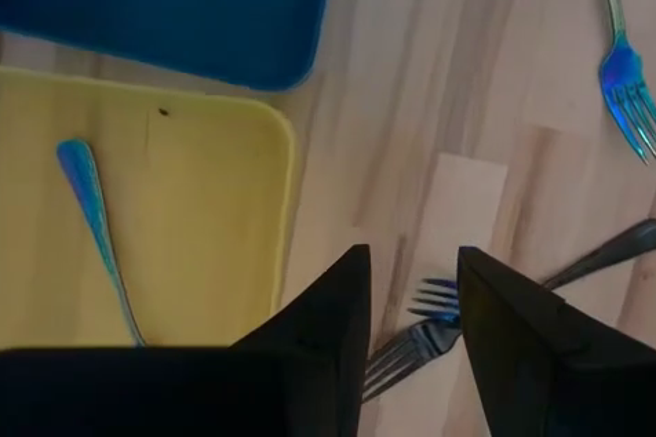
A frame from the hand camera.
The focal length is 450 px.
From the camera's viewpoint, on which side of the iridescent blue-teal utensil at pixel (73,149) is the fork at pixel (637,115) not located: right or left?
left
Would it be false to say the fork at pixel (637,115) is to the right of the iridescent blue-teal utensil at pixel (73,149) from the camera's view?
no
